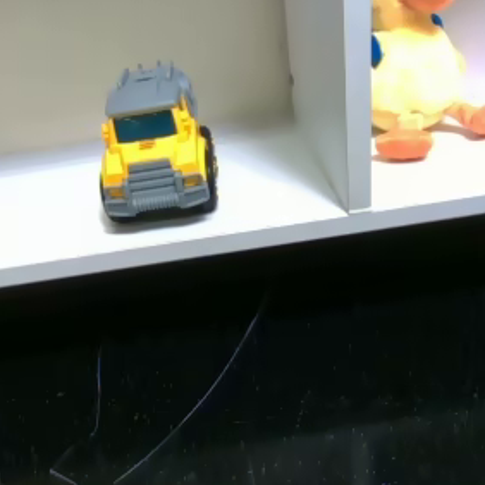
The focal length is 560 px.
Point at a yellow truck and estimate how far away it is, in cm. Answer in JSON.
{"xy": [160, 152], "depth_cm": 29.1}
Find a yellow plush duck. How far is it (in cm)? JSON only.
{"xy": [417, 57], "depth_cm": 34.1}
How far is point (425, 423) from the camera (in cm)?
29.5
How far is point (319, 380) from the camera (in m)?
0.333
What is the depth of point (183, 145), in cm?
29.6
